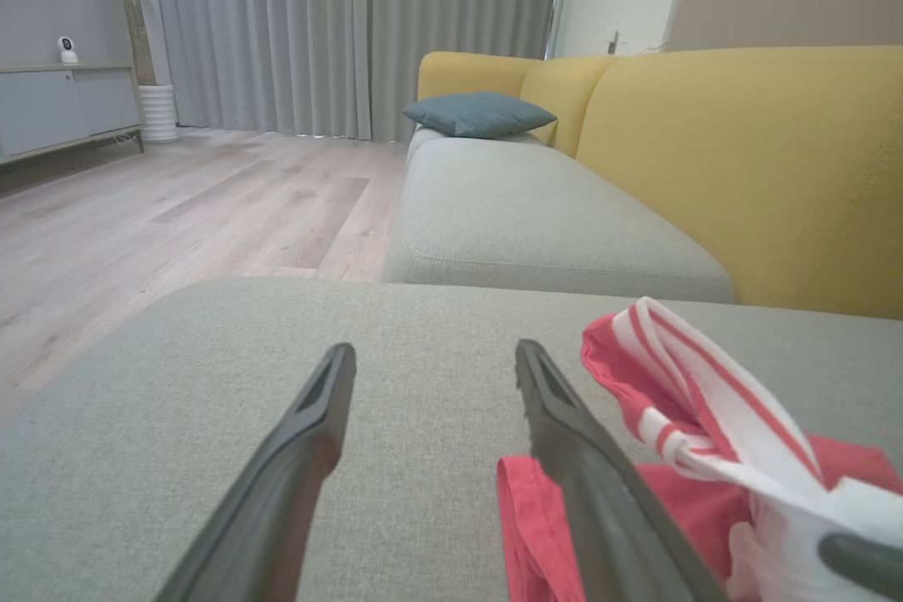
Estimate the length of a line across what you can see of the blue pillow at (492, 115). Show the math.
True size ≈ 65.3 cm
Endpoints: (402, 110), (556, 119)
Size in the image = sqrt((556 - 402)^2 + (119 - 110)^2) = 154 px
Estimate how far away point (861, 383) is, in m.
0.32
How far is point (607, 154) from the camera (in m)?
1.24
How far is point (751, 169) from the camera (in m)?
0.67
